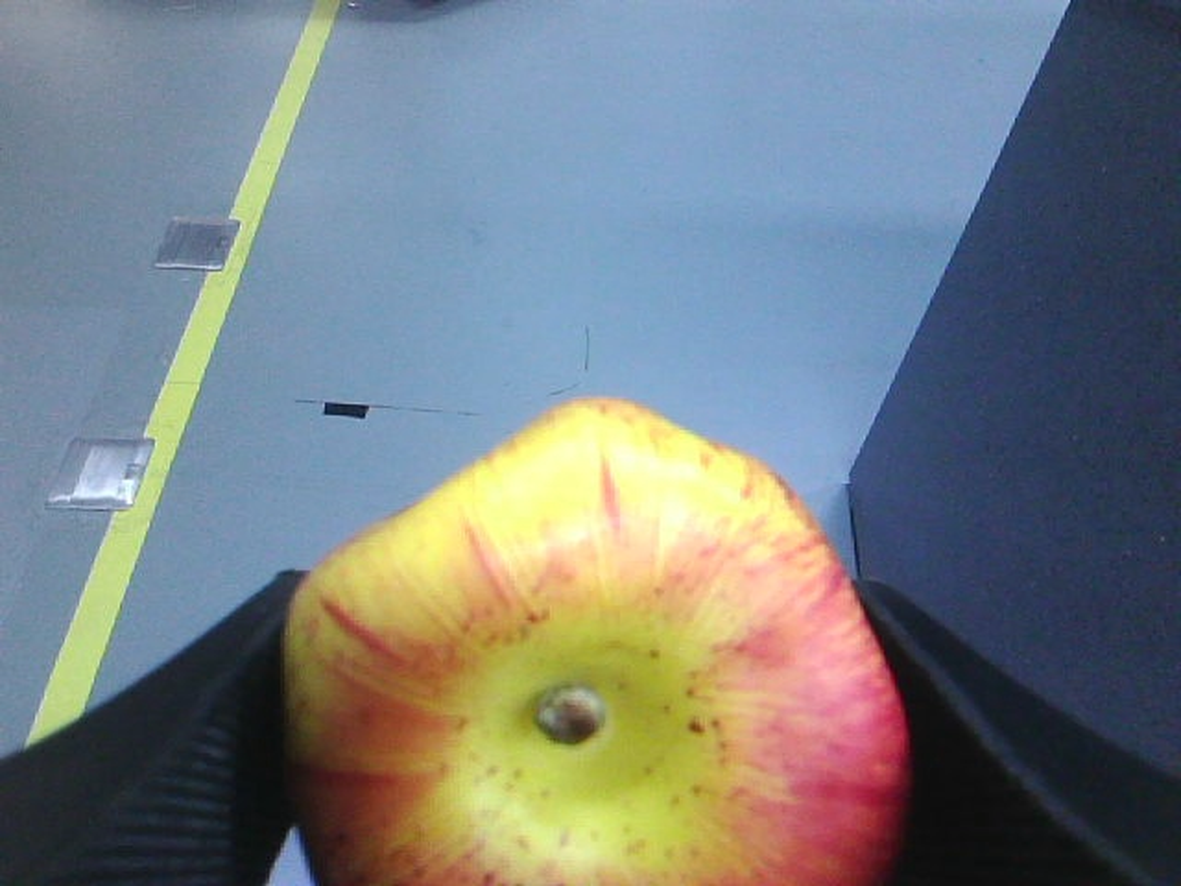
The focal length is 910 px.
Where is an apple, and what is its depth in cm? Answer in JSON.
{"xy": [596, 665], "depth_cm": 10.3}
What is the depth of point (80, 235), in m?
1.548
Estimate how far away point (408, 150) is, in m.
1.661
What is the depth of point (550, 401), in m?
1.354
